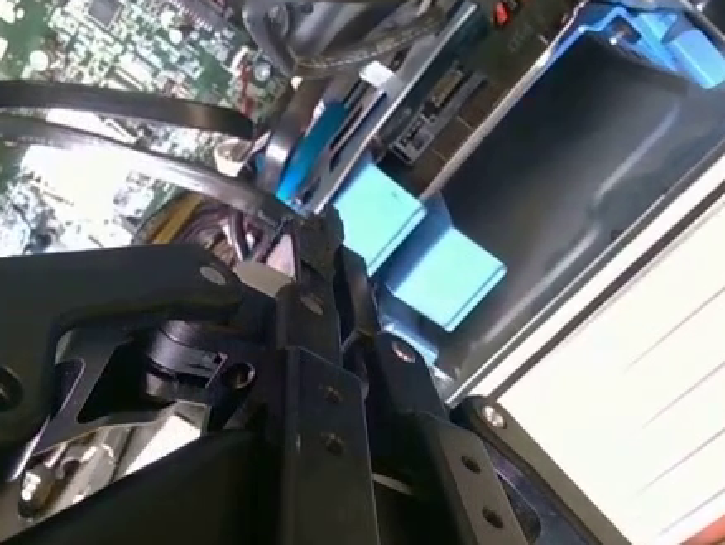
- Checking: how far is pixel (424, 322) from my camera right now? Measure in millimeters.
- It's 198 millimeters away.
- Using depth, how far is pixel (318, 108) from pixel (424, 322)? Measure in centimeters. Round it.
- Roughly 8 centimeters in a straight line.
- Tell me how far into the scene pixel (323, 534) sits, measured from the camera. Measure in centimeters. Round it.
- I'd say 7 centimeters.
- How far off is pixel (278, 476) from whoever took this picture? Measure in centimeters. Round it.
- The depth is 7 centimeters.
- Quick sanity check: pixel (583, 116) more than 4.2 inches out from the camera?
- yes
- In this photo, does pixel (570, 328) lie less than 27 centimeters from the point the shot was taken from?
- yes
